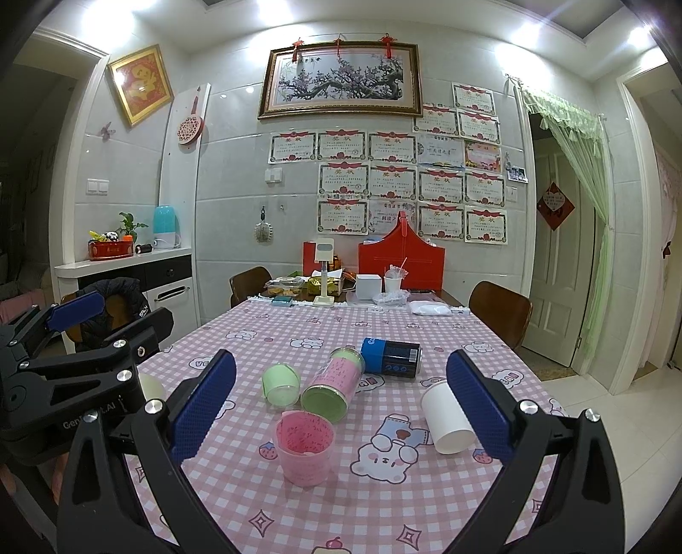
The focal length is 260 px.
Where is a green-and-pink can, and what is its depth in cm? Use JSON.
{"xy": [335, 386], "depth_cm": 33.3}
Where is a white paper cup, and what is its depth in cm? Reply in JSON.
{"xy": [448, 416], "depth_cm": 27.2}
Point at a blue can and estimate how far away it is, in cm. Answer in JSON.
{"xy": [391, 357], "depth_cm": 45.2}
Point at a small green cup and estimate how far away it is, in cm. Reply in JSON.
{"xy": [280, 382], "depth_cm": 35.8}
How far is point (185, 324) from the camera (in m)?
1.467
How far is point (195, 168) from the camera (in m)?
1.428
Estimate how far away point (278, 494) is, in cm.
20.5
